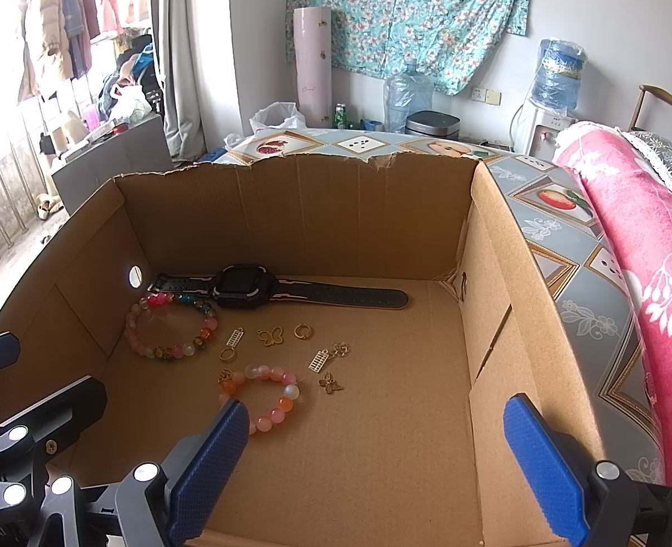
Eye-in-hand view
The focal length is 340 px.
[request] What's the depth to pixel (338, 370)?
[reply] Roughly 22 centimetres.
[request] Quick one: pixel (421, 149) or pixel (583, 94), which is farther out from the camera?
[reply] Pixel (583, 94).
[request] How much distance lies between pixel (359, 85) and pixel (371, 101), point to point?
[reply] Roughly 13 centimetres.
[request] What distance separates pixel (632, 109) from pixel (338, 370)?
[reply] Roughly 222 centimetres.
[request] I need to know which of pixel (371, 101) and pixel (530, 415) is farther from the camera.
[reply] Pixel (371, 101).
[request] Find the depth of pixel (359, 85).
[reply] Roughly 181 centimetres.
